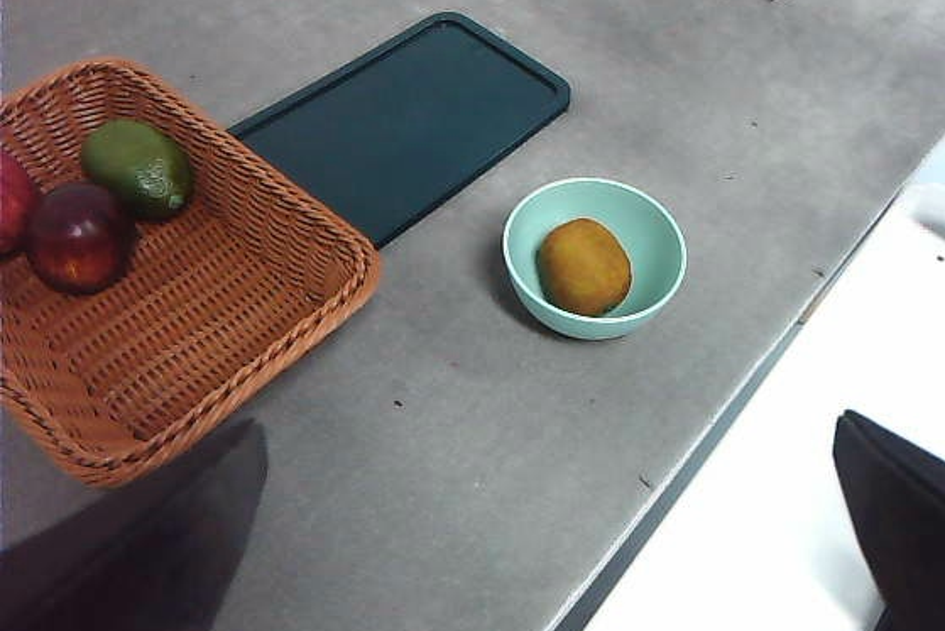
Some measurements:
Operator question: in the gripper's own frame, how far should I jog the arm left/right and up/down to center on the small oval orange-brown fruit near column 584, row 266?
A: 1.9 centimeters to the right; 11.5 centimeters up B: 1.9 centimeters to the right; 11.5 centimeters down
B
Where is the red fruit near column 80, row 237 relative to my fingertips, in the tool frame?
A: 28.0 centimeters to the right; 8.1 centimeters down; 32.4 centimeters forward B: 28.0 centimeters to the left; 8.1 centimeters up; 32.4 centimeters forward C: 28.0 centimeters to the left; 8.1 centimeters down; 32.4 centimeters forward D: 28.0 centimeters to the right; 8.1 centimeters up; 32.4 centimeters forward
C
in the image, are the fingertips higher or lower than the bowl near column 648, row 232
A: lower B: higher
A
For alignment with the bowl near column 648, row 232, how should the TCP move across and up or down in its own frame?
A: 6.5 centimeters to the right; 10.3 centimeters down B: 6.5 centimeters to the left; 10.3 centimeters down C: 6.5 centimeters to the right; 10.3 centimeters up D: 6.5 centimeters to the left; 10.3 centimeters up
A
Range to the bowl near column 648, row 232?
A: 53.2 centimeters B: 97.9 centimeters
A
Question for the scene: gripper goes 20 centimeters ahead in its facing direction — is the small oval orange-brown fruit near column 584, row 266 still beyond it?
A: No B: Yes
B
